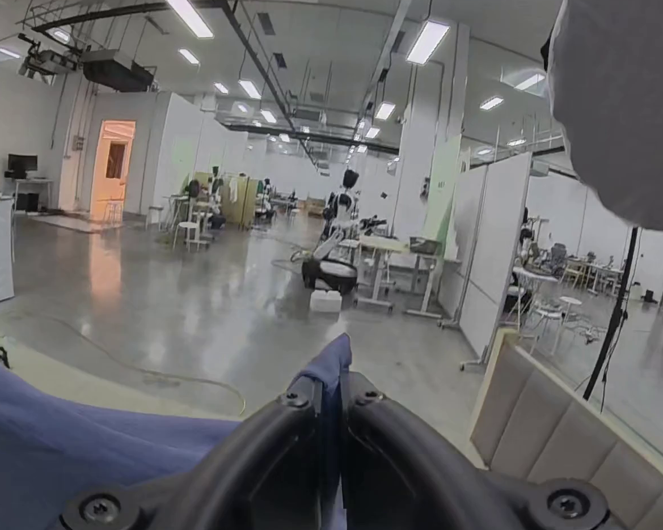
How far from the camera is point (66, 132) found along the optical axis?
503.6 cm

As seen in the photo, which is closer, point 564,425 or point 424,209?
point 564,425

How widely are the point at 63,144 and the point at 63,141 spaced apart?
0.167 feet

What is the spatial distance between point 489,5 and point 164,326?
622.4cm

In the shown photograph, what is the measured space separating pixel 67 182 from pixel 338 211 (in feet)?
20.368

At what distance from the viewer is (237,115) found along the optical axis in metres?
6.747

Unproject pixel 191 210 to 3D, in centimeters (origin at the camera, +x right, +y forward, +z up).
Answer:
(-266.1, 571.7, 99.9)

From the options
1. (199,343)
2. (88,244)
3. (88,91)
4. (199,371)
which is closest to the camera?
(199,371)

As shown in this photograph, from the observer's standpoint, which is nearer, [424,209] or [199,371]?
[199,371]

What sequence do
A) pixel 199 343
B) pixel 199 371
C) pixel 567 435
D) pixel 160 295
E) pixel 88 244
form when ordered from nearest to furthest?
pixel 567 435
pixel 199 371
pixel 199 343
pixel 160 295
pixel 88 244

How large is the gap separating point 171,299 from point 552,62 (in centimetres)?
337.9

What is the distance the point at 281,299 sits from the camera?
3.606m

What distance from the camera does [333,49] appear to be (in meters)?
5.894

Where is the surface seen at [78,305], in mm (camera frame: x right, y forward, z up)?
(-2290, 2344, -415)

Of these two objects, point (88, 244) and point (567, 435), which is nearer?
point (567, 435)

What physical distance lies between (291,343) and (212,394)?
934 millimetres

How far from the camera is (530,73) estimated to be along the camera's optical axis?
16.807 ft

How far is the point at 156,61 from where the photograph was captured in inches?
216.23

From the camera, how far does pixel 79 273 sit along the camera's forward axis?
3.031 meters

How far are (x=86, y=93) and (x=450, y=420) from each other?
861.2cm

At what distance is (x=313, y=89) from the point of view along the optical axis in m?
6.990

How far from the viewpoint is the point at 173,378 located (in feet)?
5.833

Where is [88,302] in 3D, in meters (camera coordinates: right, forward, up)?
(-2.256, 2.457, -0.395)
